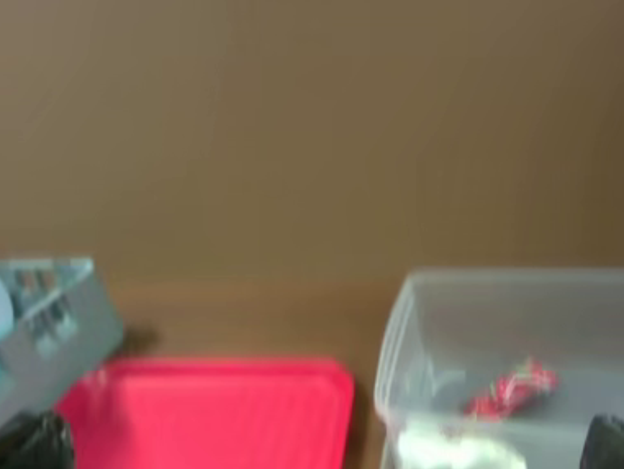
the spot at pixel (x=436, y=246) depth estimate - 65.1 centimeters
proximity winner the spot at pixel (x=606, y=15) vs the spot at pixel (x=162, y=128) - the spot at pixel (x=606, y=15)
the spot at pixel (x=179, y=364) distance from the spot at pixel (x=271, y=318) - 12.9 centimeters
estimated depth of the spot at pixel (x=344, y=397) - 48.4 centimeters
